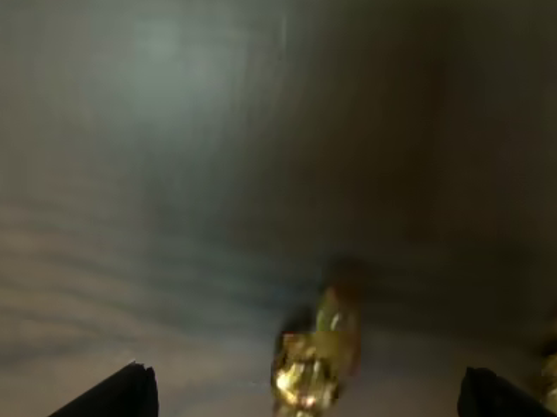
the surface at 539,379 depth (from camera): 13.5 centimetres
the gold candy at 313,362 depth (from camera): 12.9 centimetres
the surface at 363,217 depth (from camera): 13.0 centimetres
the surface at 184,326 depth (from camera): 14.4 centimetres
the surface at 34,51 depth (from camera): 12.8 centimetres
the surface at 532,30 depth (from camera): 11.4 centimetres
